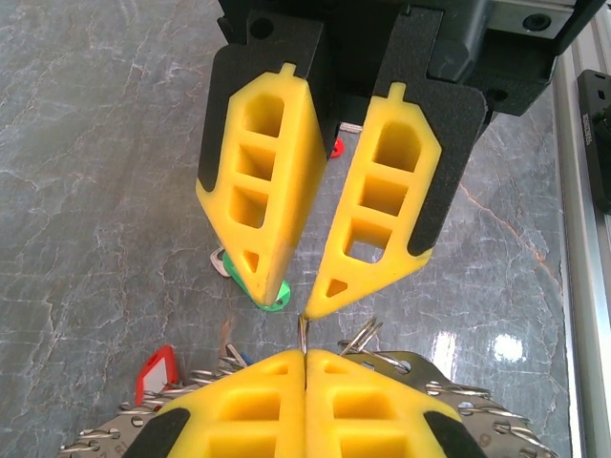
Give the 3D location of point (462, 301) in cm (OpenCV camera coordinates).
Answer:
(10.0, 4.5, 23.2)

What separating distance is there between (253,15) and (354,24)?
26 mm

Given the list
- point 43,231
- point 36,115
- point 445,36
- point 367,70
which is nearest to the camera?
point 445,36

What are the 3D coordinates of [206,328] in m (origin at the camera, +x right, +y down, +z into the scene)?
(-0.051, 0.053, 0.202)

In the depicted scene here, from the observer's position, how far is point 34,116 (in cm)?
27.0

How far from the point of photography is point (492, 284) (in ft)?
0.792

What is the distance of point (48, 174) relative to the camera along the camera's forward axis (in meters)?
0.244

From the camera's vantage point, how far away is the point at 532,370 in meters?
0.213

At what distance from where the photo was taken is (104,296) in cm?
20.5

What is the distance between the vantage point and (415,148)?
0.293 ft

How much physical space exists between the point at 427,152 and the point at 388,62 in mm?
23

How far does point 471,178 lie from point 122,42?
1.052 ft

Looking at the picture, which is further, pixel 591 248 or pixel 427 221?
pixel 591 248

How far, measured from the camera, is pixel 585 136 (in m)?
0.341

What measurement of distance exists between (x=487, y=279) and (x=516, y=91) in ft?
0.540

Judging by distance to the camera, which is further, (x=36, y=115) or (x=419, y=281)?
(x=36, y=115)

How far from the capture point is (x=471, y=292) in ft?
0.775

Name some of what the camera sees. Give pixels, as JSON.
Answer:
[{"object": "small green-capped key", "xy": [279, 303]}]
